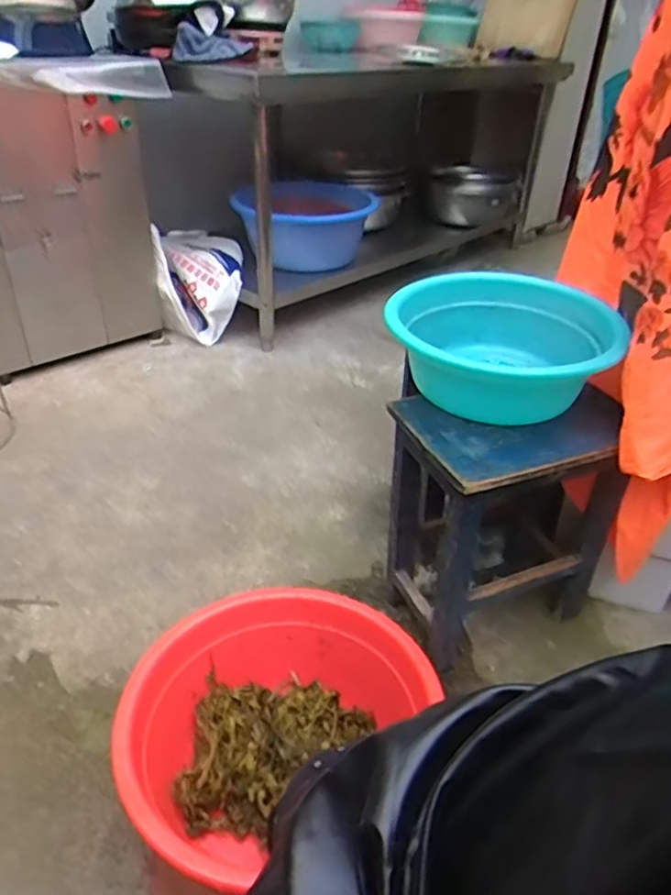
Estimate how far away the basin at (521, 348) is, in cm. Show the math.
Opposite edges: (383, 317), (629, 344)
Actual size ~ 38.2 cm
Size in pixels = sqrt((629 - 383)**2 + (344 - 317)**2) = 247 px
Focal length ~ 640 px
Depth = focal length * actual size / size in pixels = 640 * 38.2 / 247 = 99.0 cm
